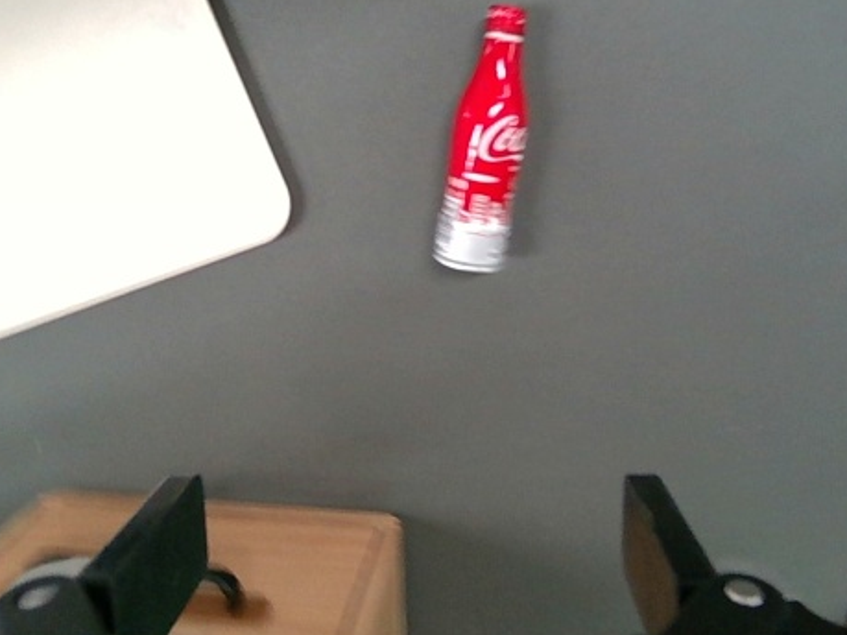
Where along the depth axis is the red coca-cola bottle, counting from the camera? 19.1 in
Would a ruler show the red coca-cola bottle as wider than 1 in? Yes
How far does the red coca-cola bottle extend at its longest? 7.2 in
